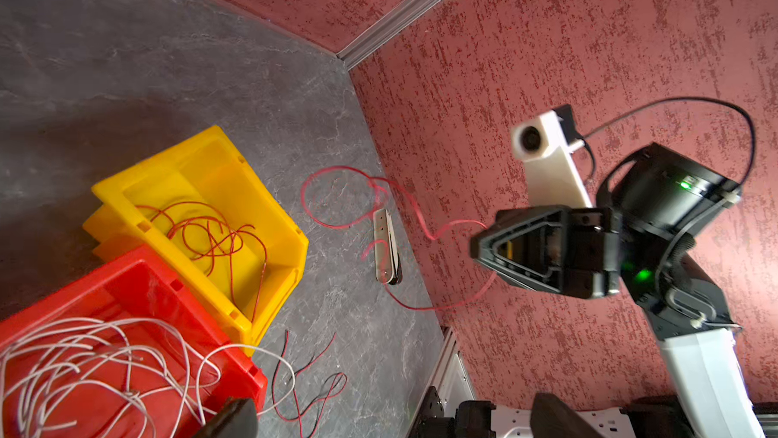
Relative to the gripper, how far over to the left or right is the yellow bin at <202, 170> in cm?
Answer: left: 19.8 cm
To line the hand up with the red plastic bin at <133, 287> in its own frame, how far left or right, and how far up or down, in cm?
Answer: left: 19.7 cm, then down: 3.8 cm
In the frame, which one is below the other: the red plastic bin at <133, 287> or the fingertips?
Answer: the fingertips
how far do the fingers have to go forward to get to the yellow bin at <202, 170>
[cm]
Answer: 23.9 cm
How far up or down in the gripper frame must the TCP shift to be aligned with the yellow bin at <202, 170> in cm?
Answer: up: 1.7 cm
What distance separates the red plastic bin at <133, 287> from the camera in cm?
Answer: 22.0 cm
